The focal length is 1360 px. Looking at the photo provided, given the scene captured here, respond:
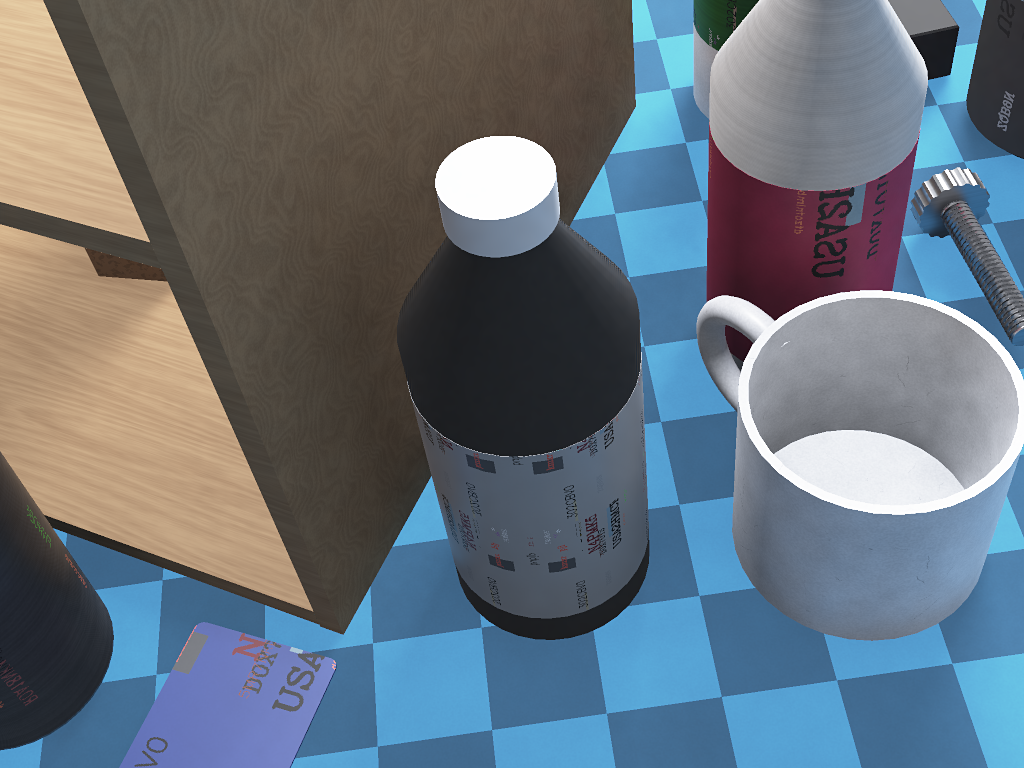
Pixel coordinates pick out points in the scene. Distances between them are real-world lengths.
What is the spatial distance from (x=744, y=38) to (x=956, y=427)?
149mm

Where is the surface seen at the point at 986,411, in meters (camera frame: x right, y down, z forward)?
(0.151, 0.009, 0.432)

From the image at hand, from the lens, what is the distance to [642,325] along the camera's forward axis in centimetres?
53.3

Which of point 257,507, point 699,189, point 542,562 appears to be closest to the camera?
point 542,562

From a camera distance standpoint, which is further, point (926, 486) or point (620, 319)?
point (926, 486)

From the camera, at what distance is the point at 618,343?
1.187 ft

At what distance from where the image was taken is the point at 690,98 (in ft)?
2.012

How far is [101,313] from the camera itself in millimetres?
554

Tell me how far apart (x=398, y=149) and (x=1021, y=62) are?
0.889 ft

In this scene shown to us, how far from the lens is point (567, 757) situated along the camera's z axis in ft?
1.398

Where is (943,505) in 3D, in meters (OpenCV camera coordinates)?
(0.121, 0.034, 0.382)

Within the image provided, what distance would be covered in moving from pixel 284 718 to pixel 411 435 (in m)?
0.103

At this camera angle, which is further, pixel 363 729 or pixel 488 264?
pixel 363 729

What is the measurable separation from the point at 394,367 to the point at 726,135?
12.9cm

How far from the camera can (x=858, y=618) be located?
43.0 cm

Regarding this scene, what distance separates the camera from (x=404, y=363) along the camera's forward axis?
1.216 ft

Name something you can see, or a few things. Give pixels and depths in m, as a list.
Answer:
- mug (871, 439): 0.484 m
- bottle (529, 398): 0.354 m

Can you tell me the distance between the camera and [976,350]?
0.423m
